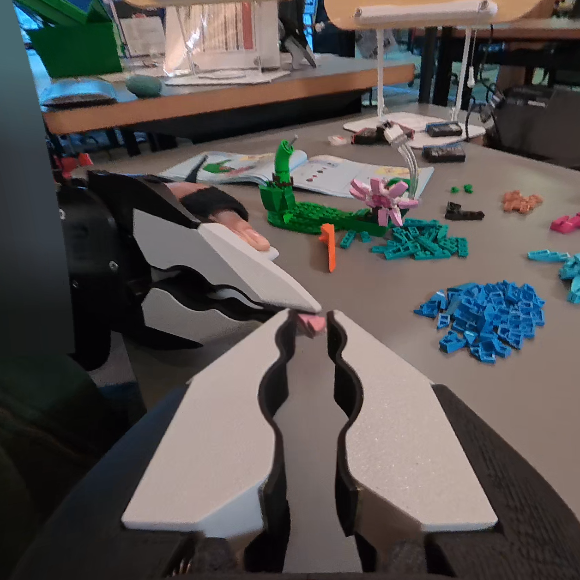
[request] Give me the range from the camera to the point at (308, 265). I need it in m. Answer in a sentence.
[reply] The camera is 0.352 m from the point at (308, 265).
[request] depth check: the point at (243, 406) beyond the point at (2, 413)?
[reply] no
[request] How far from the camera would you say the point at (273, 343) is? I need it in m. Answer in a sentence.
[reply] The camera is 0.111 m from the point at (273, 343).
[request] How much farther from the viewer is the point at (21, 553) than the point at (407, 413)? I need it in m. Answer in a sentence.
[reply] Depth difference is 0.083 m.
[request] What's the range from the camera to the point at (177, 250)? I need it in m. Answer in a sentence.
[reply] That's 0.185 m.
[request] Kindly provide the distance between the point at (407, 413) and the point at (308, 265). I need it in m. Answer in a sentence.
[reply] My estimate is 0.275 m.
[request] For the log: distance between the point at (2, 413) and the point at (243, 406)? I need it in m. Tell me briefly.
[reply] Estimated: 0.196 m.
